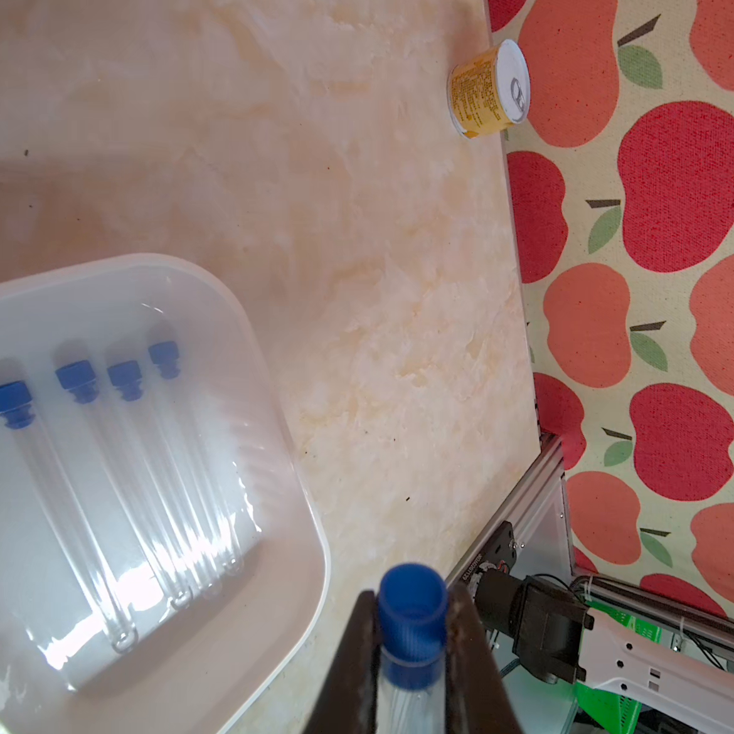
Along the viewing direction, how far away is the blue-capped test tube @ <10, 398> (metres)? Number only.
0.210
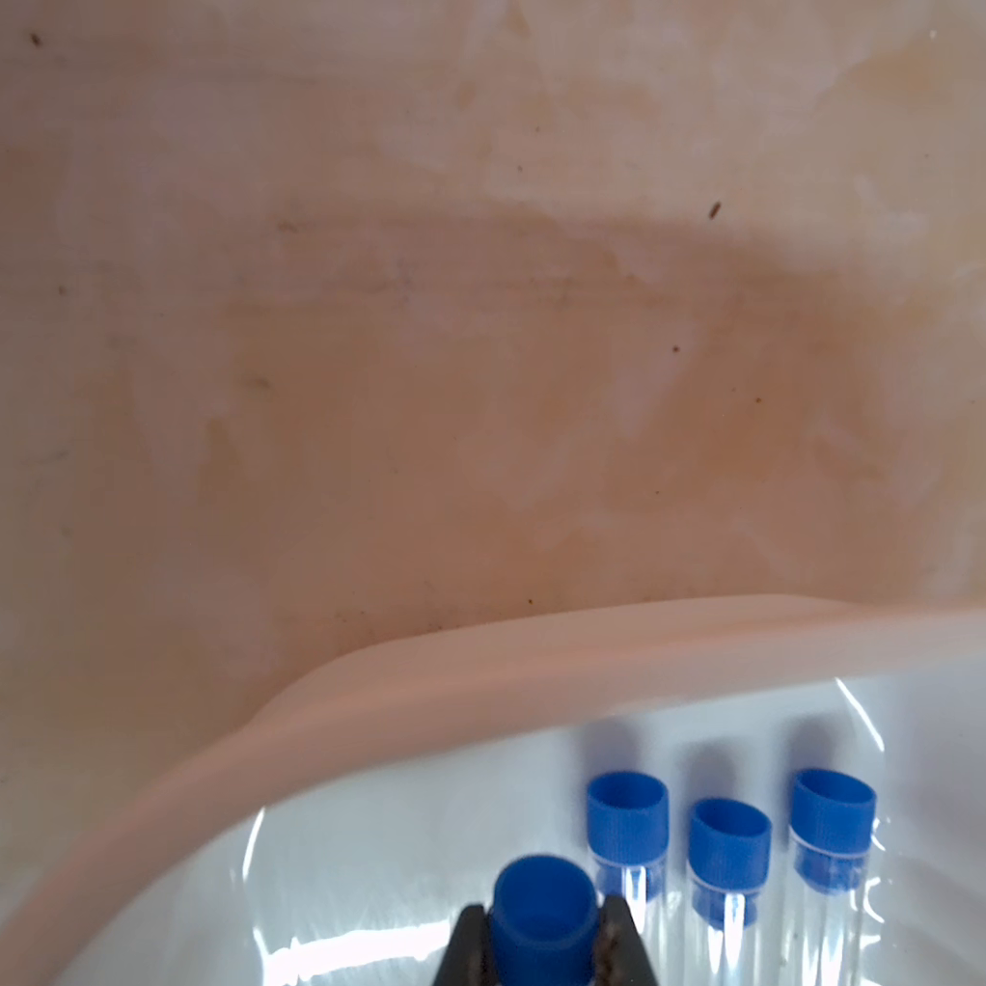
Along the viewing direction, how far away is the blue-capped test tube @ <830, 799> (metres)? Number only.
0.131
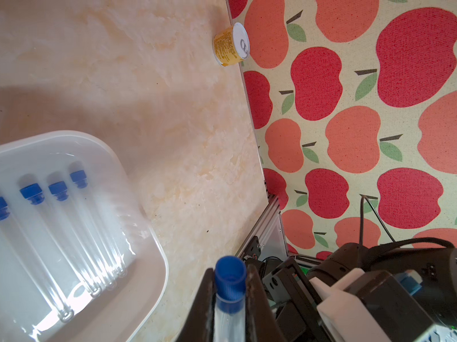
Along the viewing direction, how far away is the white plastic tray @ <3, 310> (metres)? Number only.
0.200
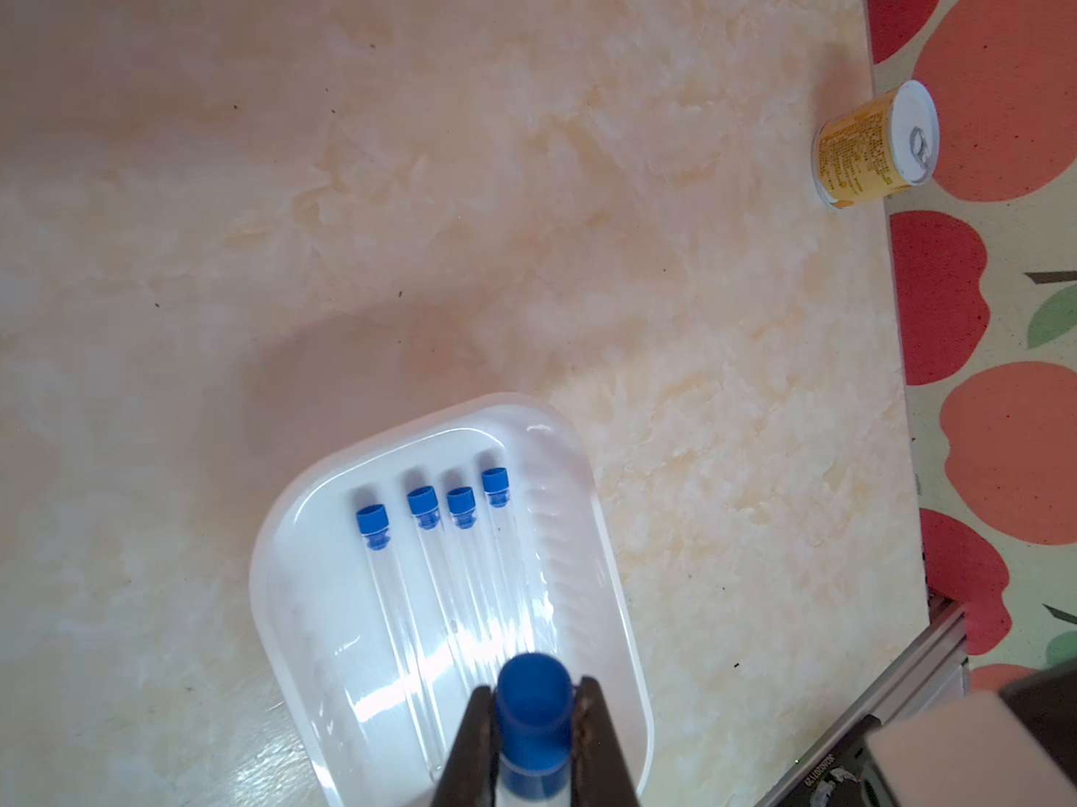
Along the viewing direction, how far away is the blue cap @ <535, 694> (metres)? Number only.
0.088
